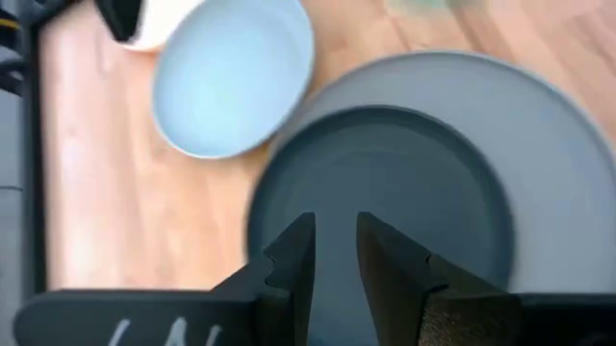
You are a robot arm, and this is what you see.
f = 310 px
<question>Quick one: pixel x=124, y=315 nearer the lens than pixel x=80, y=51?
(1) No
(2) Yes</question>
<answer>2</answer>
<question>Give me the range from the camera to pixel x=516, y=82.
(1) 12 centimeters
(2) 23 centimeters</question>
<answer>2</answer>
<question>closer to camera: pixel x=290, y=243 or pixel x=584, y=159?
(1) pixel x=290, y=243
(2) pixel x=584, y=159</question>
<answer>1</answer>
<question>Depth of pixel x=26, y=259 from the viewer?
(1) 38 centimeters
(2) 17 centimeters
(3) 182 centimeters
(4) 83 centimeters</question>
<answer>1</answer>
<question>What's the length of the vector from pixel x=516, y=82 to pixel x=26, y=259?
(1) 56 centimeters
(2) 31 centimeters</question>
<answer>1</answer>
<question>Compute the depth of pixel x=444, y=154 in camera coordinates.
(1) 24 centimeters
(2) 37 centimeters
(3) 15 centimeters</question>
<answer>1</answer>
